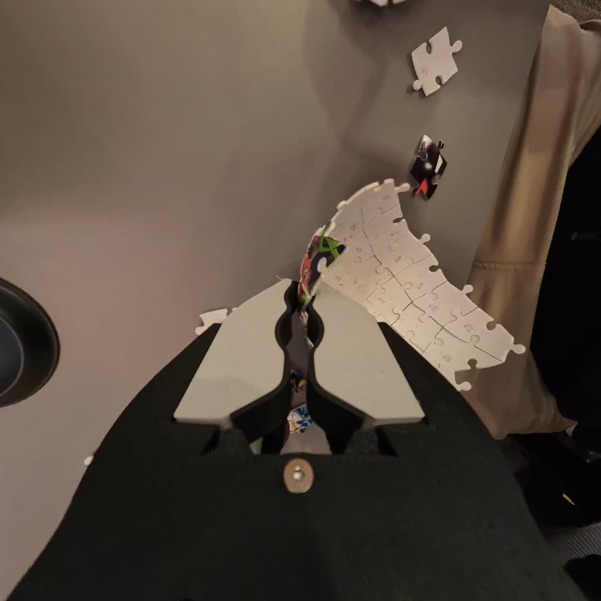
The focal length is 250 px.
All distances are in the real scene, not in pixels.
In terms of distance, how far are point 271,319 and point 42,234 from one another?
15.1cm

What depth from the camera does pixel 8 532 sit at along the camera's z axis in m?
0.187

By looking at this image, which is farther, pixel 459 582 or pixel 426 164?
pixel 426 164

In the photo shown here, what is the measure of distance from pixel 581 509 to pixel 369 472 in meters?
0.411

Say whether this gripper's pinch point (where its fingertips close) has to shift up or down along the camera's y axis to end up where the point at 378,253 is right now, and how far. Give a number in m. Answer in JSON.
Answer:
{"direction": "up", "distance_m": 0.022}

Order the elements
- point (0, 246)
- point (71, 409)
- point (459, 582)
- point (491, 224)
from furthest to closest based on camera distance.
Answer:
1. point (491, 224)
2. point (71, 409)
3. point (0, 246)
4. point (459, 582)

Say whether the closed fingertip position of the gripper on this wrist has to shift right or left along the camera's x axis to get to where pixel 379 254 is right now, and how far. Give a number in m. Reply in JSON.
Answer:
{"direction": "right", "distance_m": 0.053}

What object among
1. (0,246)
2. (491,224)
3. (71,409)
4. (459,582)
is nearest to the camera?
(459,582)

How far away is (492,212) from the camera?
23.2 cm

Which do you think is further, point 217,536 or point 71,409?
point 71,409

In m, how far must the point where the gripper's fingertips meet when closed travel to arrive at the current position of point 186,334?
0.095

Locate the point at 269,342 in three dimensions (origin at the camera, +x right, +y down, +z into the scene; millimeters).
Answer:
(-10, 14, 85)

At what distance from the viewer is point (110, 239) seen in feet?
0.500

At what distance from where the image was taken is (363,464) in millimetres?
51

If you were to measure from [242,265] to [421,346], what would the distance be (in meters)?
0.137

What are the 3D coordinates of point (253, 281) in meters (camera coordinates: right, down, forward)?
(-0.033, -0.013, 0.180)

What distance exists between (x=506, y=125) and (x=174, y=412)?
0.918ft

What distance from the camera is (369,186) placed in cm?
13.1

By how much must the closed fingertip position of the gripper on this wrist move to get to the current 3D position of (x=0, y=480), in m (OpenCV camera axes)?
(-0.209, 0.135, 0.032)

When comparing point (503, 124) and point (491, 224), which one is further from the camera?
point (491, 224)

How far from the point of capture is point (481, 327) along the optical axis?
6.39 inches

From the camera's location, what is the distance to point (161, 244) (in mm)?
160

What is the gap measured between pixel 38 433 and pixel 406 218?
0.304m

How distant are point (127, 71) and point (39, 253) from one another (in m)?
0.112

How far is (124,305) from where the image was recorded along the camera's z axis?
0.164 m

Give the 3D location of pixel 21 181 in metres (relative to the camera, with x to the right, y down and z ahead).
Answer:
(-0.150, -0.064, 0.135)

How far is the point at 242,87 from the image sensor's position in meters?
0.147
